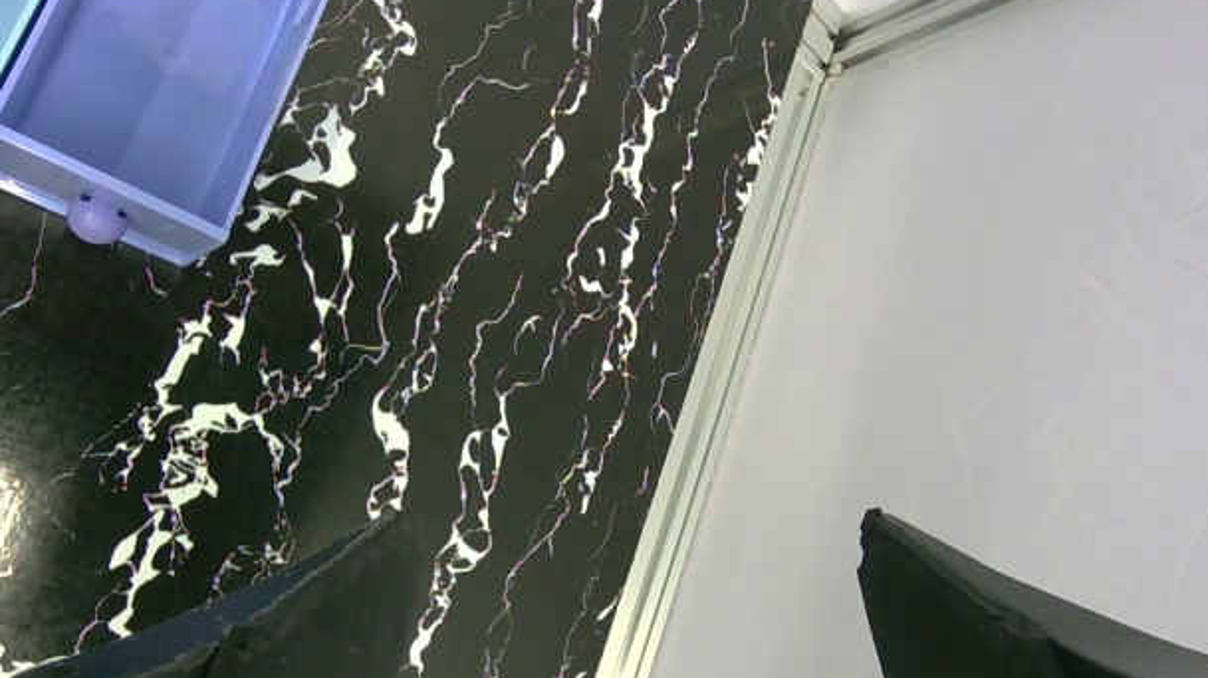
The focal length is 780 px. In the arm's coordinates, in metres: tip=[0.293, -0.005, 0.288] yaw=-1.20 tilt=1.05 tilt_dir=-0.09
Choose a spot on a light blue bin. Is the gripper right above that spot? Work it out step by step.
Light blue bin: at (143, 92)
Going straight down, the gripper lands at: (282, 477)
Offset right in the picture ~ -0.059 m
Offset up in the picture ~ 0.167 m
Picture right, in the arm's axes = (cos(yaw), sin(yaw)) = (cos(-1.20), sin(-1.20)) = (0.362, -0.932)
Picture up, in the arm's axes = (-sin(yaw), cos(yaw)) = (0.932, 0.362)
Move = offset right * picture right + offset up * picture up = -0.059 * (0.362, -0.932) + 0.167 * (0.932, 0.362) = (0.134, 0.115) m
Target = tip + move = (0.293, -0.005) + (0.134, 0.115) = (0.427, 0.110) m
Distance to move = sqrt(0.134**2 + 0.115**2) = 0.177 m
Lined up (within 0.02 m)? 0.177 >= 0.02, so no
